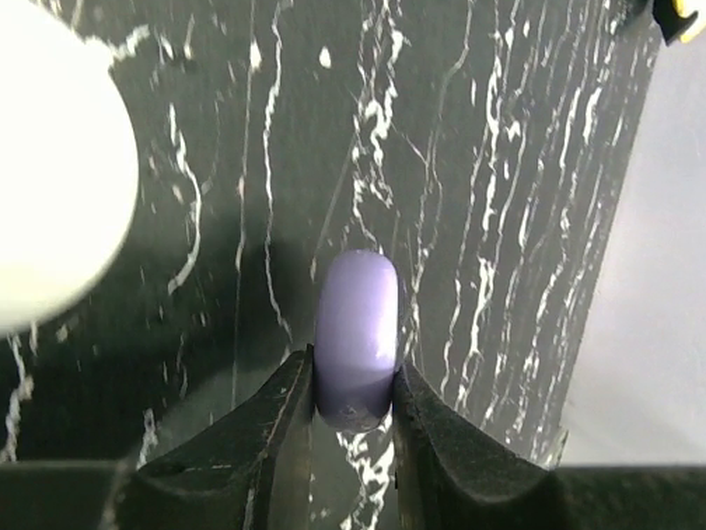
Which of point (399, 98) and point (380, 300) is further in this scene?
point (399, 98)

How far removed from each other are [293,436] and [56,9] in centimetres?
8.3

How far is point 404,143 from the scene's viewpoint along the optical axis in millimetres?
198

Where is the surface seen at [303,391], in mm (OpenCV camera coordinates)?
(-10, 26, 112)

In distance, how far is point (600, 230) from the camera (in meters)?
0.577

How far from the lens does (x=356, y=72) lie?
166 millimetres

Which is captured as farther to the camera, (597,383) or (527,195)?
(597,383)

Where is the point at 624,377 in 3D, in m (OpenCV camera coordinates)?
(0.351, 0.146, 0.696)

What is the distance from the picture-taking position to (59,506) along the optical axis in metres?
0.034

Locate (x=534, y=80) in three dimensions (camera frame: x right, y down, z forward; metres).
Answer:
(0.096, -0.097, 0.294)

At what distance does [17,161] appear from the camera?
7.7 centimetres

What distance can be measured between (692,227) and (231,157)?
2.096 feet

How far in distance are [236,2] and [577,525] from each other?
0.123 metres

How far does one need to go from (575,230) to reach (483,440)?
1.406 feet

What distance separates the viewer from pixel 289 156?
0.150 metres

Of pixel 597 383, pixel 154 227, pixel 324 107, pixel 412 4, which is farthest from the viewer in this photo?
pixel 597 383

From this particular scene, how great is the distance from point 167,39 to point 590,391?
743 millimetres

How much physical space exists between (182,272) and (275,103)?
0.159 ft

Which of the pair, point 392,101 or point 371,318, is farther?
point 392,101

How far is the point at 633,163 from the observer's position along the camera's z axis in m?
0.638

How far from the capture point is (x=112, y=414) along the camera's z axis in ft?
0.401

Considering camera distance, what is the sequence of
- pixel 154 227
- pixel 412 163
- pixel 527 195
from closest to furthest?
1. pixel 154 227
2. pixel 412 163
3. pixel 527 195

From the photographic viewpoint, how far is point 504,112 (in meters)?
0.270
